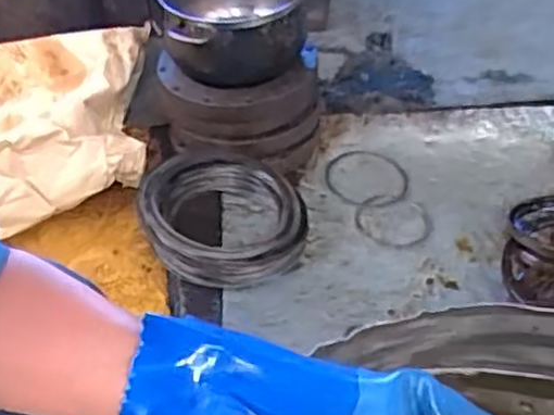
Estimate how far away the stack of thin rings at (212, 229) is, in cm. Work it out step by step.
Opposite edges: (138, 218), (308, 218)
Actual span ≈ 22.9 cm
Apparent span = 308 - 138 = 170 px
Focal length ≈ 730 px
Depth = focal length * actual span / apparent span = 730 * 22.9 / 170 = 98.3 cm
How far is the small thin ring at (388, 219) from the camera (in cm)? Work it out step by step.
Opposite edges: (354, 223), (432, 223)
Actual span ≈ 11.6 cm
Apparent span = 432 - 354 = 78 px
Depth = focal length * actual span / apparent span = 730 * 11.6 / 78 = 108.6 cm
